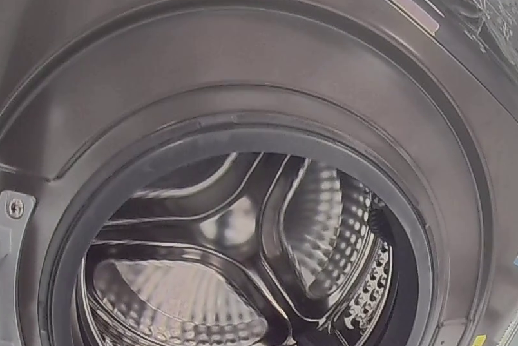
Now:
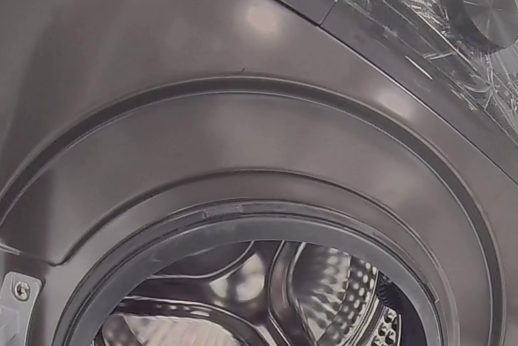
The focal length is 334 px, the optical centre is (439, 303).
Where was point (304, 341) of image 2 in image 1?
[296, 287]
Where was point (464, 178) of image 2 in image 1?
[457, 102]
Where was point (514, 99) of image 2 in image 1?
[506, 27]
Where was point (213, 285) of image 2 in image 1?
[204, 227]
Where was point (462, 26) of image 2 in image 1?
out of view
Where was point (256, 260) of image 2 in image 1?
[247, 202]
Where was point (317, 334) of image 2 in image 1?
[309, 279]
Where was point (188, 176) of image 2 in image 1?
[184, 88]
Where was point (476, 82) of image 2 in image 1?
[469, 7]
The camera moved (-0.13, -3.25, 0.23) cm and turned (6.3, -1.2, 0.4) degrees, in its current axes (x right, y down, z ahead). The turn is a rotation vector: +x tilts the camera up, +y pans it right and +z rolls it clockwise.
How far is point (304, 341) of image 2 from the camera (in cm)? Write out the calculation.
In image 1: (296, 287)
Lens distortion: too large to triangulate
Depth by eye ≈ 55.5 cm
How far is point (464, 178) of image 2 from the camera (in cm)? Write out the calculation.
In image 1: (457, 102)
Lens distortion: too large to triangulate
Depth by eye ≈ 24.5 cm
